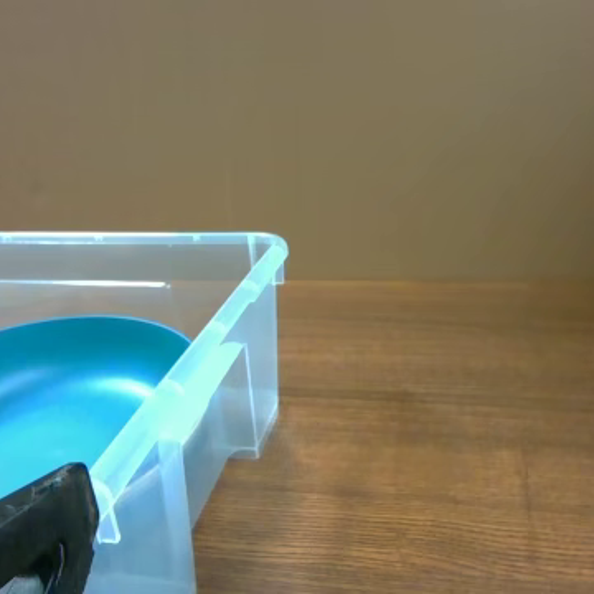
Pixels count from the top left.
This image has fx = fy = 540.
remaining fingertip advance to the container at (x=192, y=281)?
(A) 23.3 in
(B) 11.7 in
(B)
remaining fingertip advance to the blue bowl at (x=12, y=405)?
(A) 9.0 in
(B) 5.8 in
(A)
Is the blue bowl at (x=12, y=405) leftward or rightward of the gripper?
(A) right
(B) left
(B)
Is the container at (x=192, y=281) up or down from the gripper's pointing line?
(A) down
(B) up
(A)
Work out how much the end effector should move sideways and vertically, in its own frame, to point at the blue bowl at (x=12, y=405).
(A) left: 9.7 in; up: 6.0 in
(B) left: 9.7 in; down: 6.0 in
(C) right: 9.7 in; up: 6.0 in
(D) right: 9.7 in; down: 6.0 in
(B)
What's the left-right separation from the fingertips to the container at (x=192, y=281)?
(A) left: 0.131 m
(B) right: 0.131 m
(A)
